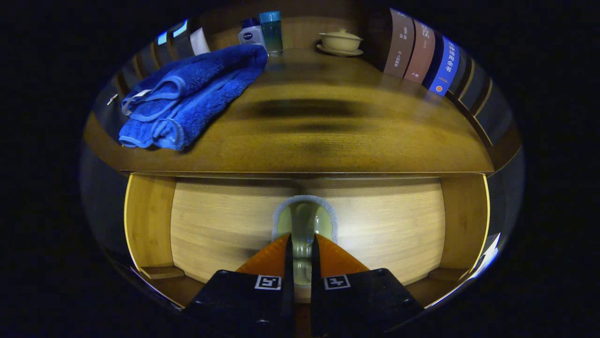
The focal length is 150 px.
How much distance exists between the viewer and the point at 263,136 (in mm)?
102

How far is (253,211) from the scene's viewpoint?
0.647 feet

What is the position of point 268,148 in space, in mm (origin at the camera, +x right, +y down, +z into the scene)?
(-23, -20, 97)

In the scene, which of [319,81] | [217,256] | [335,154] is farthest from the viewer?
[217,256]

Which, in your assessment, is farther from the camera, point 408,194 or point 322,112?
point 408,194

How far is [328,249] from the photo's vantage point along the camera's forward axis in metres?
0.101

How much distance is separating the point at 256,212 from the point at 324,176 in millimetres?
143

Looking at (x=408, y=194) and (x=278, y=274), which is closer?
(x=278, y=274)

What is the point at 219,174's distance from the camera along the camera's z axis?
0.092 metres

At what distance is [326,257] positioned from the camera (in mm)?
90

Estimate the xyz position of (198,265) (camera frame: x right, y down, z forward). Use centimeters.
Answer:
(-16.9, 16.8, 16.0)

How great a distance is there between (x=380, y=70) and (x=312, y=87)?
0.140m

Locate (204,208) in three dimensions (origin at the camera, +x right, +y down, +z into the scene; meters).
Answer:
(-0.154, 0.059, 0.199)

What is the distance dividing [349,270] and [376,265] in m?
0.141

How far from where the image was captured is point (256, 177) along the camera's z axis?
0.093 m

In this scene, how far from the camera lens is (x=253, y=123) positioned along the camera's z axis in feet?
0.354

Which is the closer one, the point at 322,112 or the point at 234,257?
the point at 322,112

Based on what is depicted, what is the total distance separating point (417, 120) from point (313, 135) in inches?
4.24

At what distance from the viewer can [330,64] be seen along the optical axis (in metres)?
0.160

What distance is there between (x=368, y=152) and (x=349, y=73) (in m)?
0.141

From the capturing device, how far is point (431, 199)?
19.0cm

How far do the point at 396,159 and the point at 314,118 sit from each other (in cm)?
6.9

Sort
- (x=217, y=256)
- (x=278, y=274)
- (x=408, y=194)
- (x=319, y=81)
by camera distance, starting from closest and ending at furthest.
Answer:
1. (x=278, y=274)
2. (x=319, y=81)
3. (x=217, y=256)
4. (x=408, y=194)
